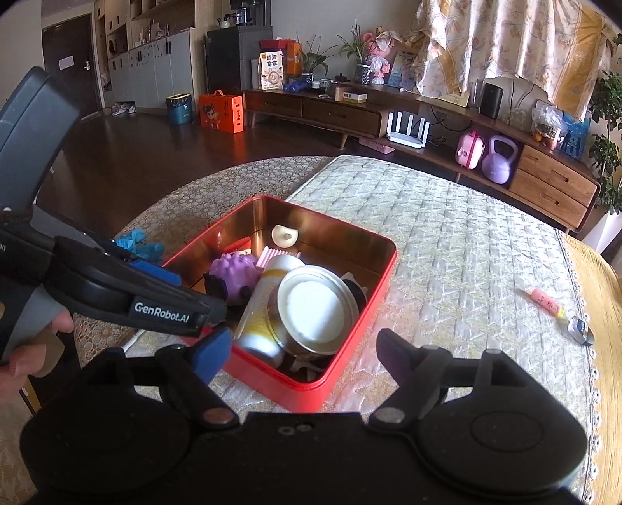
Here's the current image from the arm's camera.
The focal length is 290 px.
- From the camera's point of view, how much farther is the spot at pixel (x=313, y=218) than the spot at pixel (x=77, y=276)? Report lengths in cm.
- 24.3 centimeters
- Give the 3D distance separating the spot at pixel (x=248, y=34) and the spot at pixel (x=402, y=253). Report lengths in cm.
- 227.1 centimeters
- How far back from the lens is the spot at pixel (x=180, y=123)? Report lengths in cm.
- 238.2 centimeters
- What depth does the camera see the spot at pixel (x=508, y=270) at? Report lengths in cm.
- 35.1 centimeters
